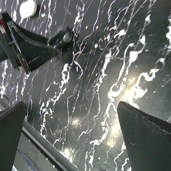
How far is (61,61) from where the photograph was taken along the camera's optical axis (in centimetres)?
38.5

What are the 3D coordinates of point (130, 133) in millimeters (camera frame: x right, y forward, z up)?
(31, 119, -34)

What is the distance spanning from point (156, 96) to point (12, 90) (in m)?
0.440

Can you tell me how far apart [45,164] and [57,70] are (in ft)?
0.806

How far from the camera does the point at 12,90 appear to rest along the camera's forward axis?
529mm

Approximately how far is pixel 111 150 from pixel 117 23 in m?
0.230

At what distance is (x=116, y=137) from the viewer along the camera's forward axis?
29.8cm

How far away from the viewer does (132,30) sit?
0.926ft

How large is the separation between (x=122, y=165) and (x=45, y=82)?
10.24 inches

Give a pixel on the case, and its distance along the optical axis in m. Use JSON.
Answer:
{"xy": [63, 36], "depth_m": 0.361}

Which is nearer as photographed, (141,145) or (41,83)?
(141,145)

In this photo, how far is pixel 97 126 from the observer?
0.324 m

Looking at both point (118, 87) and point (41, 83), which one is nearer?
point (118, 87)

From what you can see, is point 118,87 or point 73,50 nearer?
point 118,87

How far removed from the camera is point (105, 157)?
1.023 feet

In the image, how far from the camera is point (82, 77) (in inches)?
13.65

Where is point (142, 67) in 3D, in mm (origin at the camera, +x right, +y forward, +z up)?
(91, 272, 30)

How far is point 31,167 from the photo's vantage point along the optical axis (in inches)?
17.81
